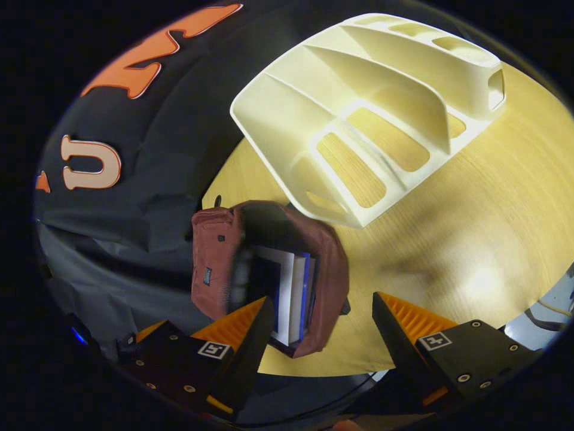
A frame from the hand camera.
extra camera distance the bag @ (327, 281) compared to pixel (391, 306):
146 mm
foreground pick, pixel (195, 272) vs pixel (454, 206):
Pixel (454, 206)
the bookshelf @ (372, 108) depth from viewpoint:
261 mm
pixel (271, 289) depth (from camera):
245 mm
the bag @ (327, 281) to pixel (250, 117) straight line:
300 mm
pixel (232, 349) or pixel (380, 163) nearer camera:
Pixel (232, 349)
pixel (250, 117) depth value:
263 mm
